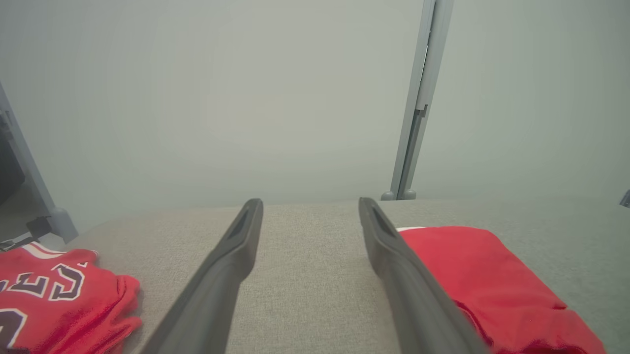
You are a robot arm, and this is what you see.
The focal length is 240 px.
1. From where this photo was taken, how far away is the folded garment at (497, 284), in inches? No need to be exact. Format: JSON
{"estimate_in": 8}
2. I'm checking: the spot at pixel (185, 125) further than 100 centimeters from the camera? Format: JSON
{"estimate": false}
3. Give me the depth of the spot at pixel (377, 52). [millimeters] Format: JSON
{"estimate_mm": 581}
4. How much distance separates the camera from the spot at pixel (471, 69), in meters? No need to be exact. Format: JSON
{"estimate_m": 0.62}
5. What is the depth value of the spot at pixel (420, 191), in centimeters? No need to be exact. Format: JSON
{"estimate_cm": 78}
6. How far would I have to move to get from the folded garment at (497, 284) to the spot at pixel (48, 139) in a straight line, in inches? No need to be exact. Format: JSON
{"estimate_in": 36}
